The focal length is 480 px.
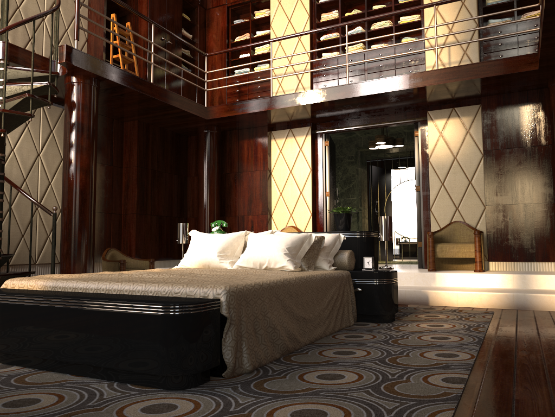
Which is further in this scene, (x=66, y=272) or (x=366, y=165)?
(x=366, y=165)

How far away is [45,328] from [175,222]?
4793 millimetres

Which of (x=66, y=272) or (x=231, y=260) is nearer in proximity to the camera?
(x=231, y=260)

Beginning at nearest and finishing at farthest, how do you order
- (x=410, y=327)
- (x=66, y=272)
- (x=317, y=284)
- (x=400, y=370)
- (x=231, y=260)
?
(x=400, y=370) < (x=317, y=284) < (x=410, y=327) < (x=231, y=260) < (x=66, y=272)

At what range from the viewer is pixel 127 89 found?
16.6 ft

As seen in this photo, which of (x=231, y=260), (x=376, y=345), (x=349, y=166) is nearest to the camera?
(x=376, y=345)

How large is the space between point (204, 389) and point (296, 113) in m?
4.62

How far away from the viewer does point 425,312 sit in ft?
12.8

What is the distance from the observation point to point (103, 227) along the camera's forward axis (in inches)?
235

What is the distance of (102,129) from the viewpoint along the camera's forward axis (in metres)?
6.01

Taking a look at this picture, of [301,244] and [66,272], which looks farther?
[66,272]

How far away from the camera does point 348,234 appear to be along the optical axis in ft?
12.2

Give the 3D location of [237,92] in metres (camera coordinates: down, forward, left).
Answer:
(-1.70, 7.02, 0.58)

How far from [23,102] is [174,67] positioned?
285cm

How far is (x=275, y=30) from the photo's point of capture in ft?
22.1

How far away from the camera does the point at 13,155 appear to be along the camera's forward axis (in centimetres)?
494

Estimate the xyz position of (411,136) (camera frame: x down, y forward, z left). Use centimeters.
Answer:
(-110, 737, -205)

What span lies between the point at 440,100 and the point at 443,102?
120 millimetres

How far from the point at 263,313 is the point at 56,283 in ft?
3.55

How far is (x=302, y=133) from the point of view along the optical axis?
6.43 metres

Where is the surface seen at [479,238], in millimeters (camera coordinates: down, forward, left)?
(307, 4902, -2065)

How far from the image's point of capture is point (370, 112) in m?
5.95

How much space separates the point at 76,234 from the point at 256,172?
273 cm
